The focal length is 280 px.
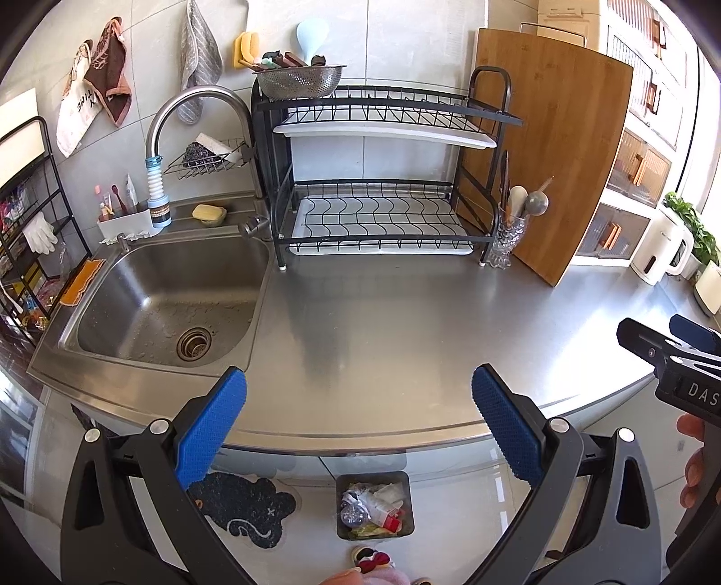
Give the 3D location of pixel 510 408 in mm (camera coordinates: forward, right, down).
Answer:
(79, 52, 41)

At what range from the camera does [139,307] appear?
0.663m

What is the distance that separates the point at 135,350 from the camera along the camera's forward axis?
596 millimetres

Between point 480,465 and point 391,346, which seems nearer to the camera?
point 391,346

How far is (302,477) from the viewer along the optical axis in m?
0.767

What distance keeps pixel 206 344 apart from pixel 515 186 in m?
0.829

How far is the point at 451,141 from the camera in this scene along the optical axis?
1.242 feet

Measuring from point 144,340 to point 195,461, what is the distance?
0.816 m

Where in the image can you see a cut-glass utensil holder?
[509,239]

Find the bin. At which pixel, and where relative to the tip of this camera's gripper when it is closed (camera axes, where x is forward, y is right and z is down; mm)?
(375, 505), offset (458, 40, 556)

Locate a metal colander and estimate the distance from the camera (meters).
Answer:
[300, 81], 0.264 meters

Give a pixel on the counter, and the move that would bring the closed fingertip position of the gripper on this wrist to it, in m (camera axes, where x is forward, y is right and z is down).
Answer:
(406,324), offset (0.300, 0.071, 0.020)

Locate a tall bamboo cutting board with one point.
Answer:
(550, 153)

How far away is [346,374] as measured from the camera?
36.9cm

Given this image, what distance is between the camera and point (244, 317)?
71.4 cm

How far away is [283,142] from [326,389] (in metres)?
0.468

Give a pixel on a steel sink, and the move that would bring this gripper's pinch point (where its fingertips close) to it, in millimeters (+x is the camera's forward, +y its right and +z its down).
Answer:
(167,297), offset (596, -614, -9)

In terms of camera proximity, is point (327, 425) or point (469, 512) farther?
point (469, 512)

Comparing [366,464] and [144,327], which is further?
[144,327]

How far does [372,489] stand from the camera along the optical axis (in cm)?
64.1

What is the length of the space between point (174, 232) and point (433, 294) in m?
0.686

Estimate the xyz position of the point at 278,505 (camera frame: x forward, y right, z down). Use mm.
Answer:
(791, -316, 830)

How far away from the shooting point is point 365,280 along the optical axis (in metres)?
0.499
